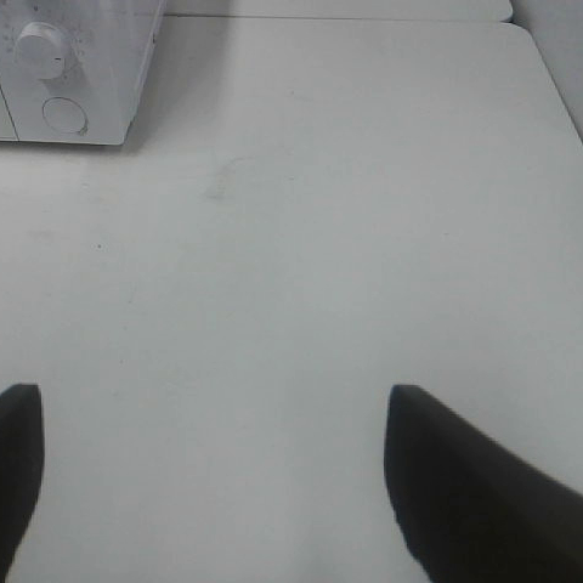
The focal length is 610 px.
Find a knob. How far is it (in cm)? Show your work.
Position in the image: (41, 49)
Opposite edges: (28, 68), (60, 30)
Size in the image = sqrt((60 - 28)^2 + (68 - 30)^2) = 50 px
Actual size ≈ 3.6 cm
Distance = focal length * actual size / size in the image = 610 * 3.6 / 50 = 43.9 cm
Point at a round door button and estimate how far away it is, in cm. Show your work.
Position in the image: (63, 114)
Opposite edges: (43, 115), (85, 115)
Size in the image = 85 - 43 = 42 px
Actual size ≈ 3.5 cm
Distance = focal length * actual size / size in the image = 610 * 3.5 / 42 = 50.8 cm
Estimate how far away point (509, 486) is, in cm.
8.3
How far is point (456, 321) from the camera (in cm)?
41.4
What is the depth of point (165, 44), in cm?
64.0
